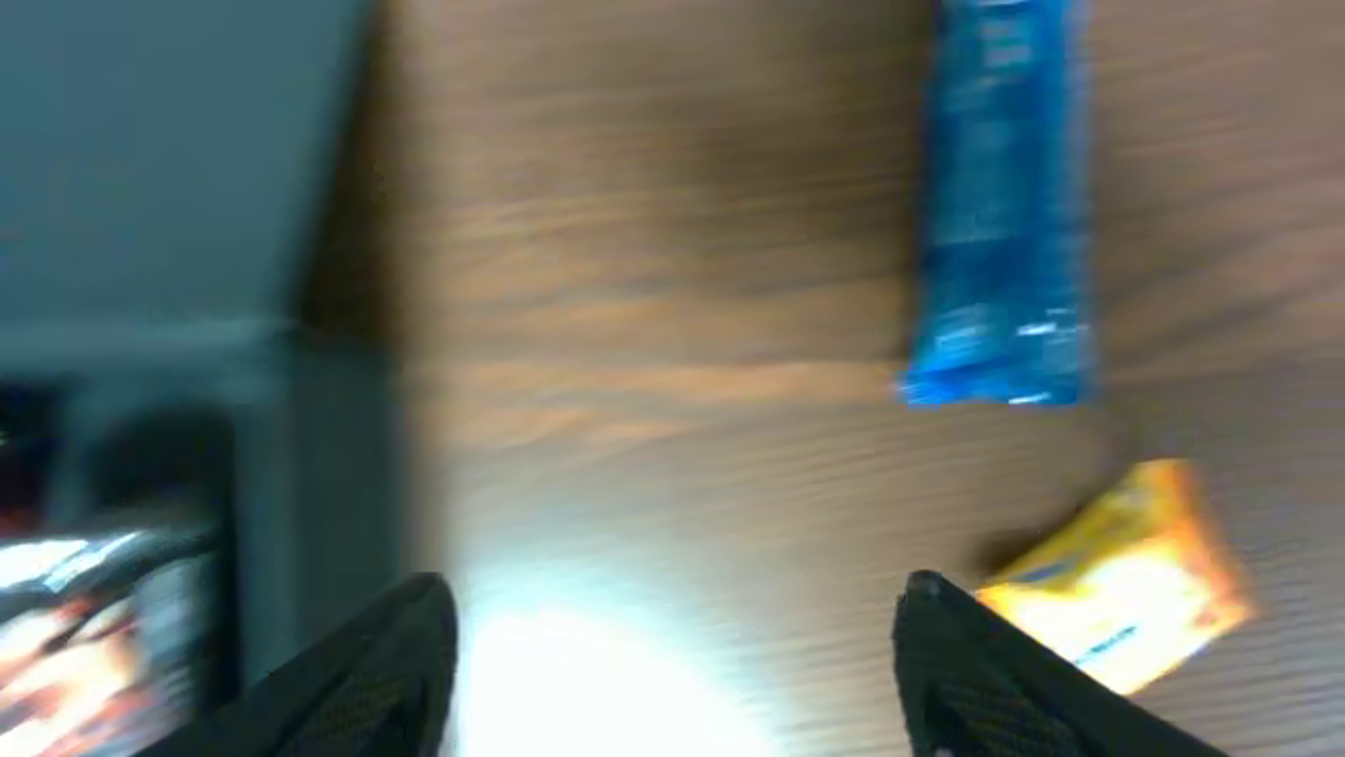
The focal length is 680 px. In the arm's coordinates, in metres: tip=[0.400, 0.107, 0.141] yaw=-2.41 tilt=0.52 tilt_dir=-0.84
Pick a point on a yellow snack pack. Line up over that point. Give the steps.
Yellow snack pack: pixel (1123, 591)
Going straight down, the gripper lands at: (668, 508)
Error right in the image ≈ 0.148 m
Error up in the image ≈ -0.024 m
Image right, in the arm's axes = (cos(yaw), sin(yaw)) = (cos(-2.41), sin(-2.41)) = (-0.744, -0.668)
Image up, in the arm's axes = (-sin(yaw), cos(yaw)) = (0.668, -0.744)
Move = error right × image right + error up × image up = 0.148 × (-0.744, -0.668) + (-0.024) × (0.668, -0.744) = (-0.126, -0.081) m
New position = tip + move = (0.400, 0.107) + (-0.126, -0.081) = (0.274, 0.026) m
Length of the move = √((-0.126)² + (-0.081)²) = 0.150 m
Lined up already (within 0.02 m)? 0.150 ≥ 0.02, so no
